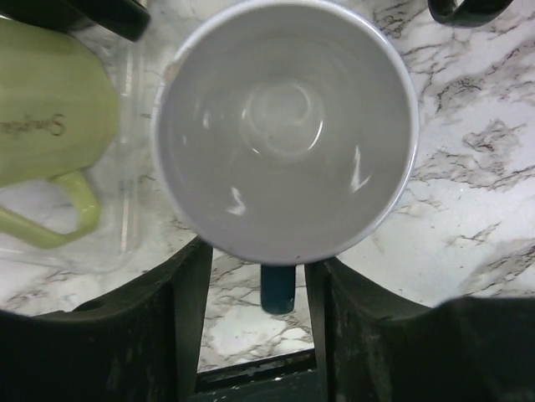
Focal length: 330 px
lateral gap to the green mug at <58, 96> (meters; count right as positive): -0.089
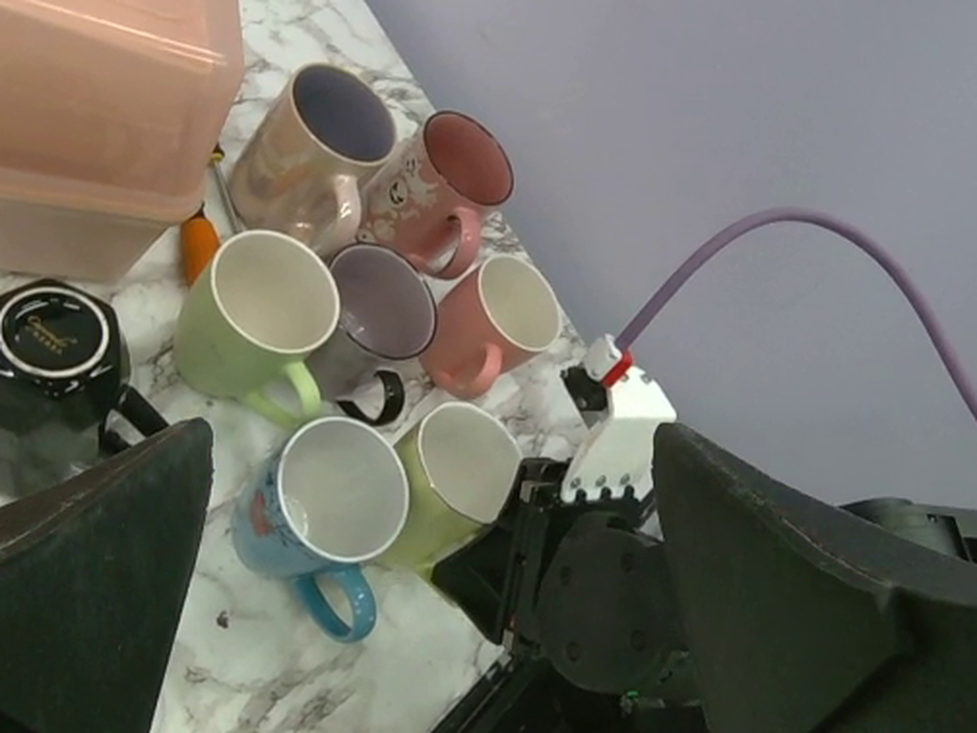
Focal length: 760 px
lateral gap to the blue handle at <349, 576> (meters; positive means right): -0.056
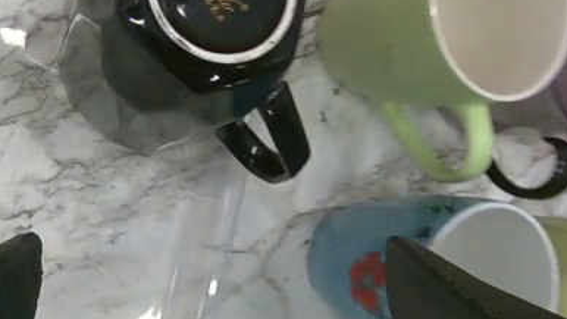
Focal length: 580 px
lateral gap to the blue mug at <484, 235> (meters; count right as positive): 0.117
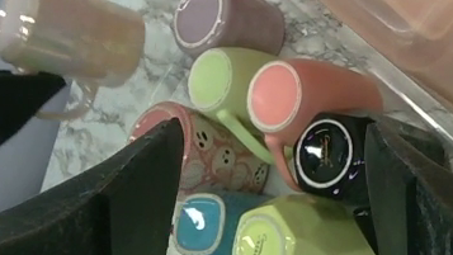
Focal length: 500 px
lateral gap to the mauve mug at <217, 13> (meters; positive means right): -0.064
